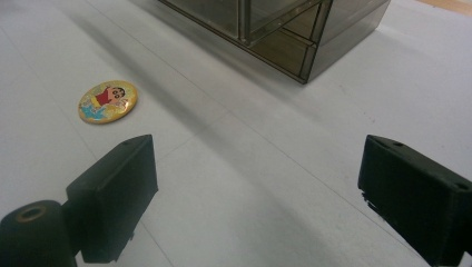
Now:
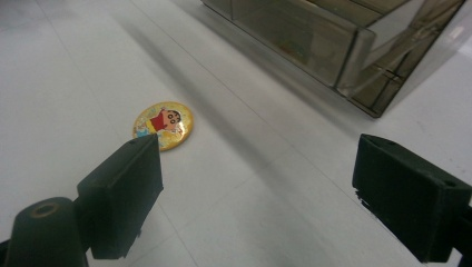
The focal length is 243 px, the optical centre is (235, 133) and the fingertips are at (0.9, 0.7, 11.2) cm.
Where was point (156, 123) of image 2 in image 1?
[101, 99]
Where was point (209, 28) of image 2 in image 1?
[157, 17]
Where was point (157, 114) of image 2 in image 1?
[102, 91]
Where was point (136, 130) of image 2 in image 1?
[81, 106]
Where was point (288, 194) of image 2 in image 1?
[225, 150]
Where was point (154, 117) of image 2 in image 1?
[99, 94]
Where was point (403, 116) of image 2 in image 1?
[328, 82]
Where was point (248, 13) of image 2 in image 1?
out of view
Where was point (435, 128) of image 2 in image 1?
[354, 90]
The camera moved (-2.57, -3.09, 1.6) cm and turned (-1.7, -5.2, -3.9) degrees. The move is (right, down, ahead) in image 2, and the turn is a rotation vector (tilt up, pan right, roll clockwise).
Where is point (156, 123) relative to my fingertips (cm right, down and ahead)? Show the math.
Same point in image 1: (101, 99)
Lens distortion: small
With the camera's turn undone = (101, 99) rotated by (1.7, 5.2, 3.9) degrees = (131, 85)
Disparity in y = 85 - 123 = -38 px
Pixels from centre = 85 - 133 = -48 px
Depth = (focal length × move down - pixels from centre × move ahead) / disparity = (243 × (-3.09) - (-48) × 1.6) / (-38) = (-750.87 - (-76.8)) / (-38) = -674.07 / (-38) = 17.7 cm
Right of the camera = (x - centre x) × depth / focal length = (156 - 235) × 17.7 / 243 = -5.8 cm
Down from the camera = (y - centre y) × depth / focal length = (123 - 133) × 17.7 / 243 = -0.7 cm
From the fingertips = (right, down, depth) - fingertips = (-5.8, -0.7, 17.7) - (0.9, 0.7, 11.2) = (-6.7, -1.4, 6.5) cm
Would closing now pinch that exact spot? no
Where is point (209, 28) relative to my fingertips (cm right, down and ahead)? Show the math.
Same point in image 1: (157, 17)
Lens distortion: small
With the camera's turn undone = (157, 17) rotated by (1.7, 5.2, 3.9) degrees = (188, 7)
Disparity in x = 188 - 209 = -21 px
Pixels from centre = 188 - 235 = -47 px
Depth = (focal length × move right - pixels from centre × move ahead) / disparity = (243 × (-2.57) - (-47) × 1.6) / (-21) = (-624.51 - (-75.2)) / (-21) = -549.31 / (-21) = 26.2 cm
Right of the camera = (x - centre x) × depth / focal length = (209 - 235) × 26.2 / 243 = -2.8 cm
Down from the camera = (y - centre y) × depth / focal length = (28 - 133) × 26.2 / 243 = -11.3 cm
From the fingertips = (right, down, depth) - fingertips = (-2.8, -11.3, 26.2) - (0.9, 0.7, 11.2) = (-3.7, -12.0, 15.0) cm
Would closing now pinch that exact spot? no
